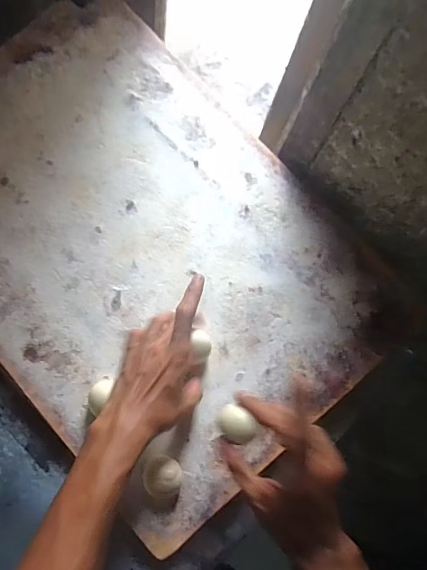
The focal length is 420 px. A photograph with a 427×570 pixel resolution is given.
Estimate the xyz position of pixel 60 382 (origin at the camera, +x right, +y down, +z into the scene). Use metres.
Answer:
(-0.171, 0.110, 0.436)

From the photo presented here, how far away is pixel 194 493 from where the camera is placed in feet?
1.366

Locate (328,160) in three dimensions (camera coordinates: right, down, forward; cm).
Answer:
(13.2, -14.0, 56.7)

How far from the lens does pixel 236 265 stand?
0.528 meters

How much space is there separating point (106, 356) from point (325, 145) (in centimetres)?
35.7

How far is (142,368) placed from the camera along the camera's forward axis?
1.253ft

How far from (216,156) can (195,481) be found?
1.334 ft

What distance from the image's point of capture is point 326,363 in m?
0.497

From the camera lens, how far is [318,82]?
513 mm

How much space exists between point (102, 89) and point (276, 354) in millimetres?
415

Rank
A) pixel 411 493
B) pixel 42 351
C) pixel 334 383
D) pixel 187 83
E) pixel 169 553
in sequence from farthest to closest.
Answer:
pixel 411 493
pixel 187 83
pixel 334 383
pixel 42 351
pixel 169 553

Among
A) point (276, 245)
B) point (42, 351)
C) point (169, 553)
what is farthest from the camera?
point (276, 245)

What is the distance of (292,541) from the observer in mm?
327

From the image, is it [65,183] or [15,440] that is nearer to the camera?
[15,440]

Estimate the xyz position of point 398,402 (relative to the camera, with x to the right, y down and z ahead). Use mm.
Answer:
(422, 281, 1002)

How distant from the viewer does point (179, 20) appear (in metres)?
0.735

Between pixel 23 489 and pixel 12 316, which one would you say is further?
pixel 12 316

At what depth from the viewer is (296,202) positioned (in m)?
0.578

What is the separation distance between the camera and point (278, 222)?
56.0cm

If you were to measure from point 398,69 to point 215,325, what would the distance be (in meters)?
0.288

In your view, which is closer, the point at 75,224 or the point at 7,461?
the point at 7,461

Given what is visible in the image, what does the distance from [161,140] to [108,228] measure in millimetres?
142

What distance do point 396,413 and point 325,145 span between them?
0.715 metres
